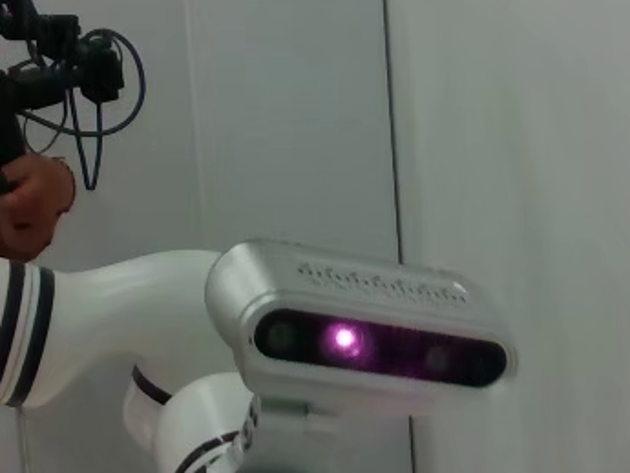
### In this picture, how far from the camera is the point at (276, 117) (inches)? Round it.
Maybe 73 in.

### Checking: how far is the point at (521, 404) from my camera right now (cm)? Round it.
It's 147 cm away.

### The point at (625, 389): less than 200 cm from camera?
yes

